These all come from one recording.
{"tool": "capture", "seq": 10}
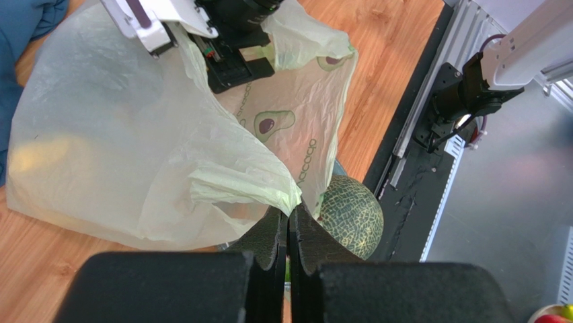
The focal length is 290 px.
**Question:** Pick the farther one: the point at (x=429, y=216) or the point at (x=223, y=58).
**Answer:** The point at (x=429, y=216)

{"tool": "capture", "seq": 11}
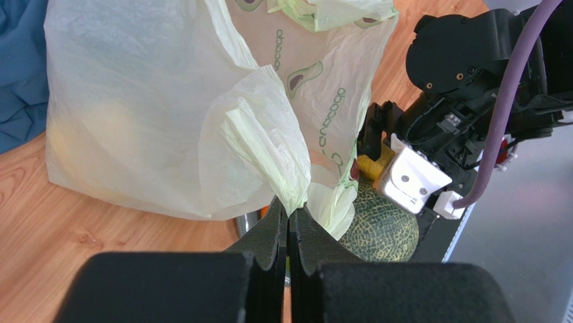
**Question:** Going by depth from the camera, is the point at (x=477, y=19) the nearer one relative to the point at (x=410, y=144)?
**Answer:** Yes

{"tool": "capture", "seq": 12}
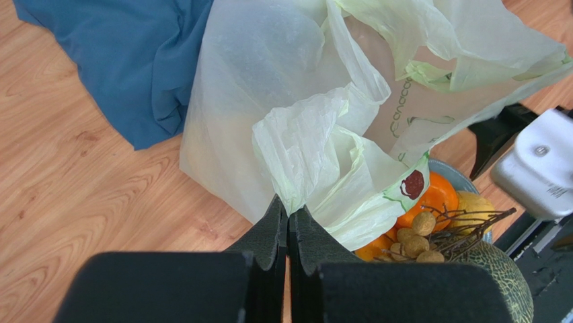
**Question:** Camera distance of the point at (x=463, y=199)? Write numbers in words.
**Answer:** Three hundred fifty-one millimetres

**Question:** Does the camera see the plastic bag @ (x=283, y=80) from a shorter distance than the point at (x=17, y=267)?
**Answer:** Yes

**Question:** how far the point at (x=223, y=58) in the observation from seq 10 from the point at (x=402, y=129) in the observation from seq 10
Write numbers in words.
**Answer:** Three hundred eighty-four millimetres

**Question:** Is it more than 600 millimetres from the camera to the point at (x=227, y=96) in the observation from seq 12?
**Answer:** No

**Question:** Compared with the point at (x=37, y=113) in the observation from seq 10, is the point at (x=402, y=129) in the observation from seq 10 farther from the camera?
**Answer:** Yes

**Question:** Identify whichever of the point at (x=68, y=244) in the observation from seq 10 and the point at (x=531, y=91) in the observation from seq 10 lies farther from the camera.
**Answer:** The point at (x=531, y=91) in the observation from seq 10

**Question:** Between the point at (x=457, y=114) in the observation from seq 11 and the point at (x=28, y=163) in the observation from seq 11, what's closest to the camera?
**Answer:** The point at (x=457, y=114) in the observation from seq 11

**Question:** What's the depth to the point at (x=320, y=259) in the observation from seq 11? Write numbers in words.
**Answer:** Seventy-three millimetres

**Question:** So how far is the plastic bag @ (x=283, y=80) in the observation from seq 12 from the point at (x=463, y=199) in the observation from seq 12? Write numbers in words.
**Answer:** Two hundred sixty millimetres

